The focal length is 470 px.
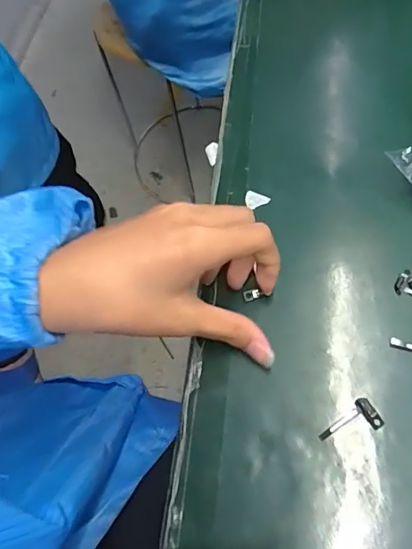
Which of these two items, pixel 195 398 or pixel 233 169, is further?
pixel 233 169

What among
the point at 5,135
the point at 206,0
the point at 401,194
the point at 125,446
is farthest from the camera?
the point at 206,0

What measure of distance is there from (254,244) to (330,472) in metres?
0.130

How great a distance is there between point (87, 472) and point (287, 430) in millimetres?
135

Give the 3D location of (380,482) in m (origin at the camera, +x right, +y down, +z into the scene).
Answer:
(0.093, 0.110, 0.253)

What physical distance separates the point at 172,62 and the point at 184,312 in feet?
2.248

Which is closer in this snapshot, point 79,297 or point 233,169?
point 79,297

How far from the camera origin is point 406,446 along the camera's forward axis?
0.259 metres

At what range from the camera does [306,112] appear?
1.290 ft

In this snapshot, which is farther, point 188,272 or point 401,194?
point 401,194

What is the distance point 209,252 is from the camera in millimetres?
258

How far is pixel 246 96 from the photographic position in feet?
1.284

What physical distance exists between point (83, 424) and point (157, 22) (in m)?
0.652

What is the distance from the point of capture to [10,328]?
0.252 meters

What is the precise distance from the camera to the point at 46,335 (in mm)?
262

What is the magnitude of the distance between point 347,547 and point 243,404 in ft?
0.281

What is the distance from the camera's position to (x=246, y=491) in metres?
0.261

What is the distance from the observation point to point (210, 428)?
277mm

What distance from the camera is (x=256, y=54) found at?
0.413m

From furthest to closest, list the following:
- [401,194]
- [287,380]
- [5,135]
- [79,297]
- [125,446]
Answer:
[5,135]
[125,446]
[401,194]
[287,380]
[79,297]

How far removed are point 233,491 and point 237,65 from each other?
33.6cm

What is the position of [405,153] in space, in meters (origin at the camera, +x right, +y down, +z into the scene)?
(0.138, -0.083, 0.308)

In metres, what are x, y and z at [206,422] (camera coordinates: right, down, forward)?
(0.001, 0.085, 0.279)
